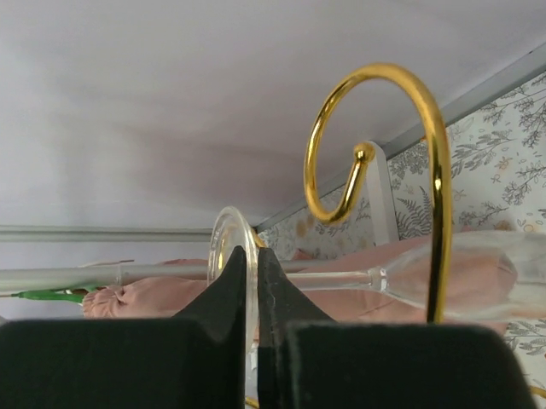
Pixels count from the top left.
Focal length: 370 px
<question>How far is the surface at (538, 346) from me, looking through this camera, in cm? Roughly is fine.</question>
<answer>37 cm</answer>
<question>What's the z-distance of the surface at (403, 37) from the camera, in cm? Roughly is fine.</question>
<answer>35 cm</answer>
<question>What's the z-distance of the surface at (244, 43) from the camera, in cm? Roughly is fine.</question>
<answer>34 cm</answer>
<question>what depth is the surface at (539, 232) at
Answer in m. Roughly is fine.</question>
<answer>0.37 m</answer>
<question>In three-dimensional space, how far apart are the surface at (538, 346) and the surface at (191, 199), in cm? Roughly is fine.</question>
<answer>57 cm</answer>
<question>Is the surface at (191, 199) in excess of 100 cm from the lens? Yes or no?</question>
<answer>no</answer>
